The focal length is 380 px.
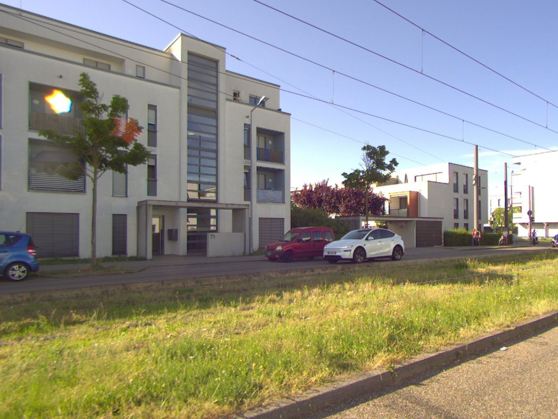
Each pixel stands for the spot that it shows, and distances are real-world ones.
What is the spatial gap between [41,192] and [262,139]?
15.0 meters

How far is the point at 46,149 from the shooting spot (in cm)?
2033

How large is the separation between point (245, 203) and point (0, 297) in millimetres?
14969

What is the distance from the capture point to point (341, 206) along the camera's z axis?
39888mm

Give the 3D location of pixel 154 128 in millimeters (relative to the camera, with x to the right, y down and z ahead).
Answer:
(-7277, -4559, 23202)

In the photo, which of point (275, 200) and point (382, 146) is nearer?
point (382, 146)

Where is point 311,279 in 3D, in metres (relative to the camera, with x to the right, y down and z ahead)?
(0.89, 1.82, 10.38)

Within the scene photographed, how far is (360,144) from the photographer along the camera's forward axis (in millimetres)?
22713

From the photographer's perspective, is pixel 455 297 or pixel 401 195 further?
pixel 401 195

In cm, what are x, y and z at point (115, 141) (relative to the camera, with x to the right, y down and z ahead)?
(-616, -245, 1499)

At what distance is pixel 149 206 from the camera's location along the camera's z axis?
19668 millimetres

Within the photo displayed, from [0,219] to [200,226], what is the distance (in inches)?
398

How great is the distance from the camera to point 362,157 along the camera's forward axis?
2371 centimetres

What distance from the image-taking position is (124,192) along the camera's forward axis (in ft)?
72.7

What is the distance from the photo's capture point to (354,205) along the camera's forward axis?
39544 mm

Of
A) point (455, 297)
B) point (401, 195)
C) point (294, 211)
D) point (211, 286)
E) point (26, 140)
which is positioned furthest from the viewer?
point (401, 195)

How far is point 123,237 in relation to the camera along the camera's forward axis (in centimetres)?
2210

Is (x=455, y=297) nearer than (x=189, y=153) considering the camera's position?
Yes

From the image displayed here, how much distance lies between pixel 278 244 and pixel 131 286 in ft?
32.6

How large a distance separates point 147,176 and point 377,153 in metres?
13.5

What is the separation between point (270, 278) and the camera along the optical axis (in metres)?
11.2

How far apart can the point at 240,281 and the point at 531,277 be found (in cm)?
729

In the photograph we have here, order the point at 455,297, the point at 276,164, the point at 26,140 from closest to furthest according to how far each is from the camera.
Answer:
the point at 455,297 → the point at 26,140 → the point at 276,164
